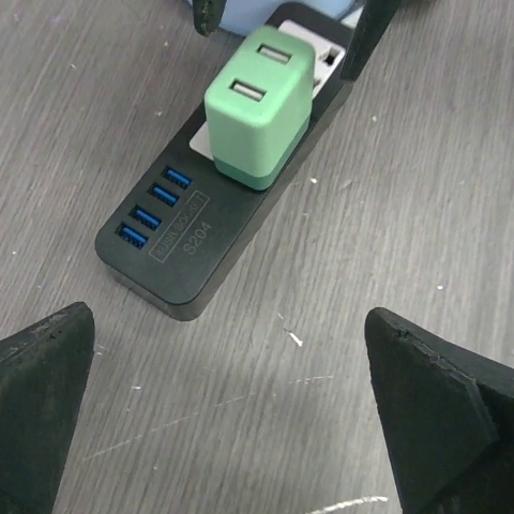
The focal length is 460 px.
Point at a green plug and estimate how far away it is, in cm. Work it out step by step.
Pixel: (260, 90)
Edges: (218, 169), (302, 40)
Span in pixels = √((302 - 218)² + (169 - 40)²) = 154 px
Actual span ≈ 5.5 cm
Distance = focal length · actual span / span in pixels = 460 · 5.5 / 154 = 16.4 cm
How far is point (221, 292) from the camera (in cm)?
21.1
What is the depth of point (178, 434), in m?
0.192
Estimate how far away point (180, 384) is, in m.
0.198
